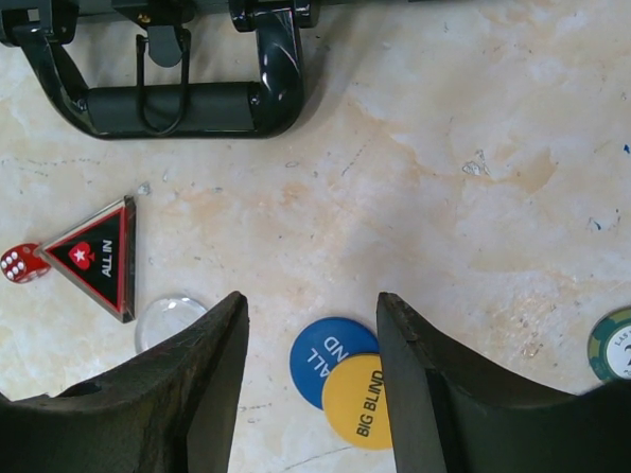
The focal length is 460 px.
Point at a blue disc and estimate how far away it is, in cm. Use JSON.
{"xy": [334, 338], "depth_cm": 22.7}
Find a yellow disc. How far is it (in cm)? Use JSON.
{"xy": [355, 410], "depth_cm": 22.3}
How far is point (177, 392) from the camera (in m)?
0.07
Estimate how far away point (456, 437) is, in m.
0.07
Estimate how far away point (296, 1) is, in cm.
17.7
